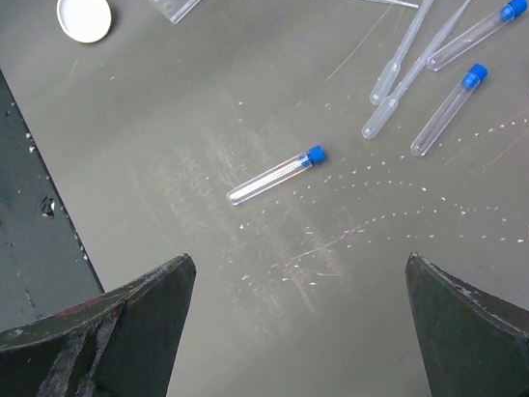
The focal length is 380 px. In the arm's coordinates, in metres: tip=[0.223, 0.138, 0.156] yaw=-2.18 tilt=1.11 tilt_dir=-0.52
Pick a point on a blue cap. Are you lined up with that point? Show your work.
Blue cap: at (477, 73)
Where the gripper would land if lowered straight down: (336, 283)
Gap right in the picture ≈ 0.113 m
Gap up in the picture ≈ 0.157 m
Picture right, in the arm's axes = (cos(yaw), sin(yaw)) = (cos(-2.18), sin(-2.18)) = (-0.572, -0.820)
Picture up, in the arm's axes = (-sin(yaw), cos(yaw)) = (0.820, -0.572)
Move = gap right · picture right + gap up · picture up = 0.113 · (-0.572, -0.820) + 0.157 · (0.820, -0.572) = (0.064, -0.182) m
New position = tip + move = (0.223, 0.138) + (0.064, -0.182) = (0.287, -0.044) m
Distance to move = √(0.064² + (-0.182)²) = 0.193 m
Lined up (within 0.02 m)? 0.193 ≥ 0.02, so no
